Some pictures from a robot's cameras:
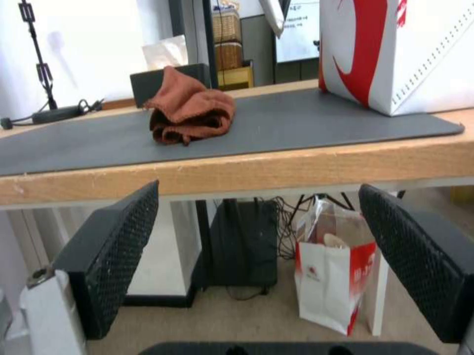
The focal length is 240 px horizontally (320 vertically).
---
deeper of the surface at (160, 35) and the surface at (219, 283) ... The surface at (219, 283)
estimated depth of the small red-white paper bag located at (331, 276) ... 93.5 centimetres
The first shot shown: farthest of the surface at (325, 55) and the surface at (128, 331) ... The surface at (128, 331)
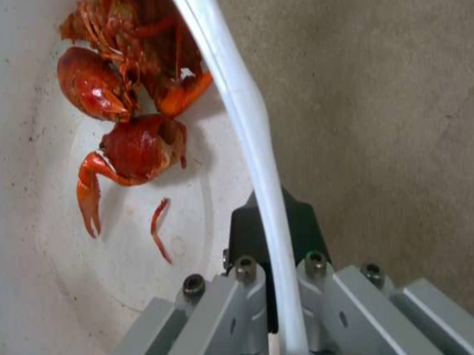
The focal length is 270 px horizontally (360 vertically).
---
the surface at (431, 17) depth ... 56.3 centimetres
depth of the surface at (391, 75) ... 61.9 centimetres
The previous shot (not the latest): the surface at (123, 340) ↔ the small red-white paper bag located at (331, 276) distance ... 92.4 centimetres
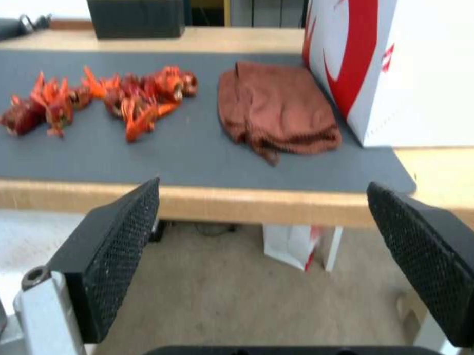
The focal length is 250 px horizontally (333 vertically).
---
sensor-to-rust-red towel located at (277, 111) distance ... 33.6 centimetres
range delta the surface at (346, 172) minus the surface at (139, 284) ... -84.7 centimetres
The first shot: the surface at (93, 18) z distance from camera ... 86.3 centimetres
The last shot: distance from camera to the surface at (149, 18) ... 67.8 centimetres
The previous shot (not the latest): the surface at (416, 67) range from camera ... 59.3 centimetres
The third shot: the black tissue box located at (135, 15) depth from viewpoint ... 67.2 centimetres
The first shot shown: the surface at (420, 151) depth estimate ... 18.6 centimetres
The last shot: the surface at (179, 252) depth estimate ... 121.3 centimetres
